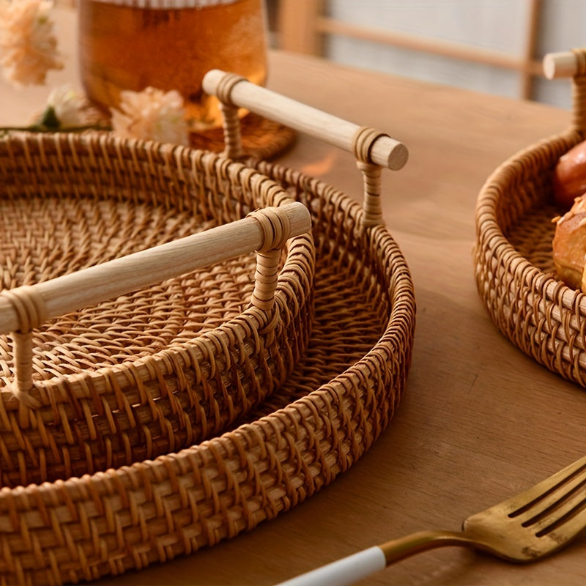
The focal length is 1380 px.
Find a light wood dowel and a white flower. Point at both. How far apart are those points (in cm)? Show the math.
Light wood dowel: at (307, 119), depth ≈ 78.1 cm
White flower: at (151, 116), depth ≈ 89.7 cm
Gap across the image ≈ 10.1 cm
Depth gap = 89.7 − 78.1 = 11.6 cm
Straight-line distance = √(gap across the image² + depth gap²) = √(10.1² + 11.6²) = 15.4 cm
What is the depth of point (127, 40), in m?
0.934
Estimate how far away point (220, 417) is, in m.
0.669
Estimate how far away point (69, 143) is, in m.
0.860
